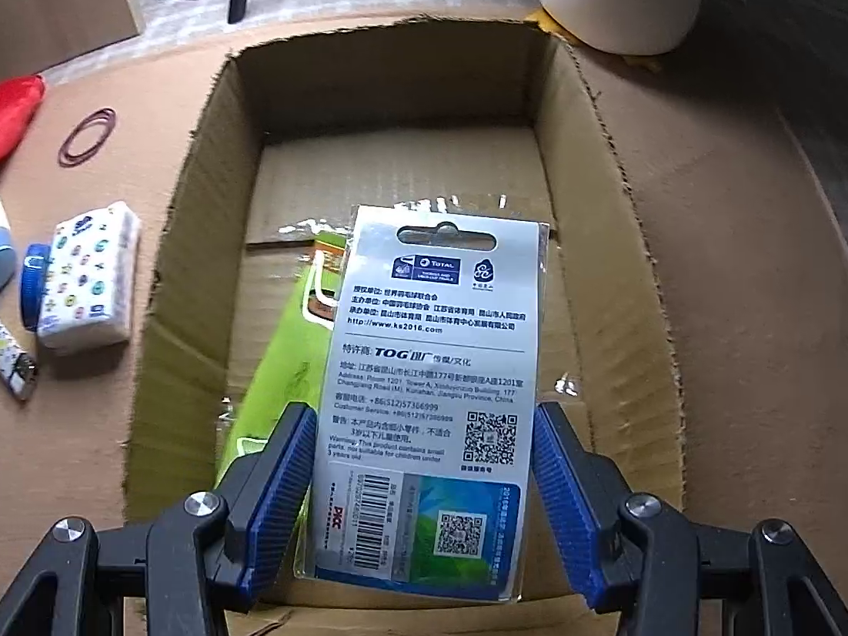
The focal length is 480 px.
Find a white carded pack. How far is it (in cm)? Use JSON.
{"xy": [420, 477], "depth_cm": 10.8}
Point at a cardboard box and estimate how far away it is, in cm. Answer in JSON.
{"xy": [450, 115], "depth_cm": 25.4}
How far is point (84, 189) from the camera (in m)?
0.262
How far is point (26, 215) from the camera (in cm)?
25.8
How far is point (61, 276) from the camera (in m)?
0.198
